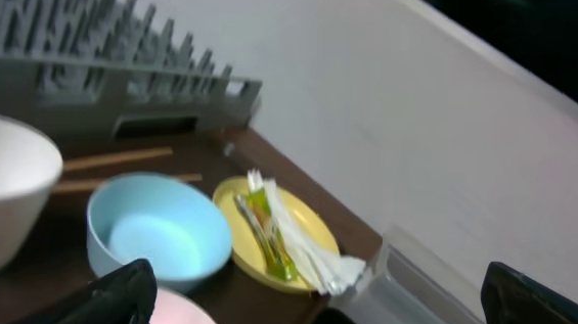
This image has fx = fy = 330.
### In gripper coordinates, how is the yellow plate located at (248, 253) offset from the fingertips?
left by 0.077 meters, down by 0.174 meters, forward by 0.232 meters

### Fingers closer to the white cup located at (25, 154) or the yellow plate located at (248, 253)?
the white cup

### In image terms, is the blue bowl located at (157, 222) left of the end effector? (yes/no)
yes

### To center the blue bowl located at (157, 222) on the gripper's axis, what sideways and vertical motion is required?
left by 0.160 meters, down by 0.116 meters

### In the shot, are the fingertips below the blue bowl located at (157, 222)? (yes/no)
yes

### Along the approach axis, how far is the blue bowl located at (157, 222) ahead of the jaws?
0.208 meters

